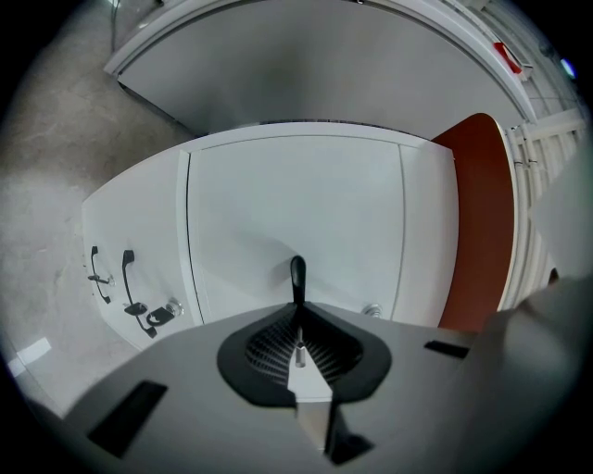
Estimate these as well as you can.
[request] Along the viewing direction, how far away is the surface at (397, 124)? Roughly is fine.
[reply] 454 mm.
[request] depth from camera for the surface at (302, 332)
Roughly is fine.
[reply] 97 mm.
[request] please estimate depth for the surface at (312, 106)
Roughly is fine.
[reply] 430 mm.
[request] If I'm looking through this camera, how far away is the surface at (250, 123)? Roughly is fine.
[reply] 532 mm.
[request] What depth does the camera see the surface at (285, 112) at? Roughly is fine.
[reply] 466 mm.
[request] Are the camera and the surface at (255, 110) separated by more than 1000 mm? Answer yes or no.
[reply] No.
